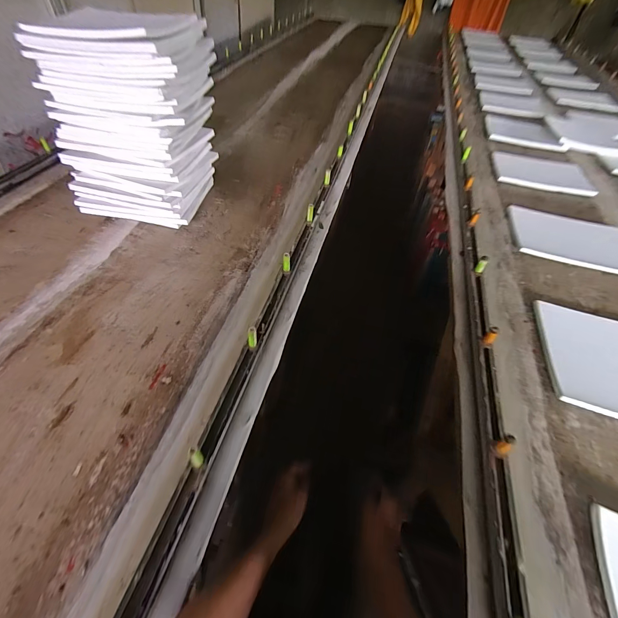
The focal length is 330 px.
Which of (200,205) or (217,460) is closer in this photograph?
(217,460)

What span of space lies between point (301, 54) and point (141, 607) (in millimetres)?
2783

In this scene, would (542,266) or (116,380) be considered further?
(542,266)

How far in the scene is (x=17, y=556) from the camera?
0.384 metres

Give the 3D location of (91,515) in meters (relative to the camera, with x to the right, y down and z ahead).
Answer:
(-0.278, 0.258, 0.417)

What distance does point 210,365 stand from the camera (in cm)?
56.2

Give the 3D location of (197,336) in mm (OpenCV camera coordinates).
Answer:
(-210, 47, 597)

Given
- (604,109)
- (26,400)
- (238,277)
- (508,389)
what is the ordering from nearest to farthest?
(26,400) < (508,389) < (238,277) < (604,109)

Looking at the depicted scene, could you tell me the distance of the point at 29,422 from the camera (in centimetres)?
47.3

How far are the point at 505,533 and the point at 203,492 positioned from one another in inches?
14.86

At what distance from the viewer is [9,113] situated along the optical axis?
104.1 centimetres

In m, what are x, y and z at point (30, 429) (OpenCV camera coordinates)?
(-0.412, 0.175, 0.468)

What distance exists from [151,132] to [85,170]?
0.763 feet

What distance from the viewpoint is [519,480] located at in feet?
1.687

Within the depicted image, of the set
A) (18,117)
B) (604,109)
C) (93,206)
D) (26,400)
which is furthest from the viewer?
(604,109)

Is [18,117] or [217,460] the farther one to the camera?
[18,117]

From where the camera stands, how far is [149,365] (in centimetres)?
55.1

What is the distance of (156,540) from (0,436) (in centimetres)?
28.9

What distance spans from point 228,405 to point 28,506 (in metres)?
0.274

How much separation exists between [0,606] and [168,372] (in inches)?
11.85

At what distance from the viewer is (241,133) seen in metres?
1.146

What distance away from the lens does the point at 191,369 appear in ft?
1.814

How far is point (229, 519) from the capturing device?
1.111 m
